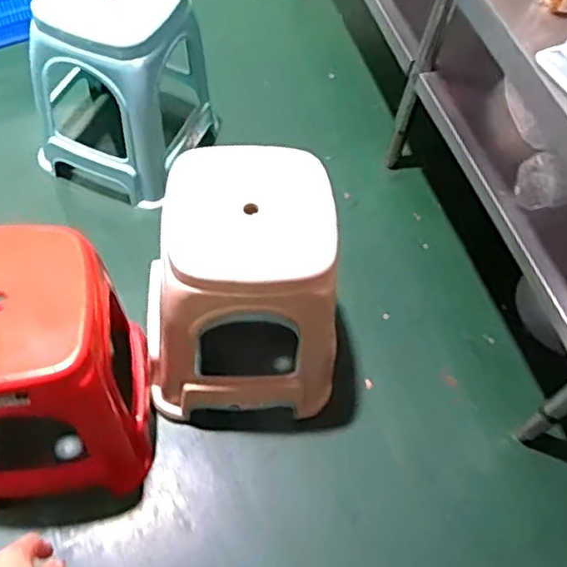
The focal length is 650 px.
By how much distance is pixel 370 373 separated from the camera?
4.874ft

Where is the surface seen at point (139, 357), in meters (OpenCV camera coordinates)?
(-0.303, 0.156, 1.350)

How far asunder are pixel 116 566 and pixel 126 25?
43.81 inches

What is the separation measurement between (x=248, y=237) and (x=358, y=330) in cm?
52.6

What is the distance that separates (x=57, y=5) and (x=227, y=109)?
0.604 meters

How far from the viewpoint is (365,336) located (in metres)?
1.528

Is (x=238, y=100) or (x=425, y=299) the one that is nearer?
(x=425, y=299)

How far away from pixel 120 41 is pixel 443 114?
731mm

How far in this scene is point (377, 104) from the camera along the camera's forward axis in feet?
6.487

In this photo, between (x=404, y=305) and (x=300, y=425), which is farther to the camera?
(x=404, y=305)

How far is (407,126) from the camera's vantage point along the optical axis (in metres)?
1.724

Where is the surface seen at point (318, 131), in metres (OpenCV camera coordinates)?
(0.101, -0.443, 1.916)

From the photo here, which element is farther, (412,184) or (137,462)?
(412,184)

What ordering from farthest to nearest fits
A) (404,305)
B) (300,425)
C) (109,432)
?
(404,305) > (300,425) > (109,432)

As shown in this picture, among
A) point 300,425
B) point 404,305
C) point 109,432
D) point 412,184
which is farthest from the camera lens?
point 412,184

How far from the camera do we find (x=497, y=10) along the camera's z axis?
45.72 inches

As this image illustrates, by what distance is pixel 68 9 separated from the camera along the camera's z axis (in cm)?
138.0

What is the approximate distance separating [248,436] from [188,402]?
0.549 feet

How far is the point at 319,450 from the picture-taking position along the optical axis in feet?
4.554

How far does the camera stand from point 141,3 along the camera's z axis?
4.649 ft

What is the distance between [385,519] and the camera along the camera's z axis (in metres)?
1.333

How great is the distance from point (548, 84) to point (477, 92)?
21.72 inches

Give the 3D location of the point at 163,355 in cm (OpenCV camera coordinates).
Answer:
(-24.2, 14.4, 129.7)
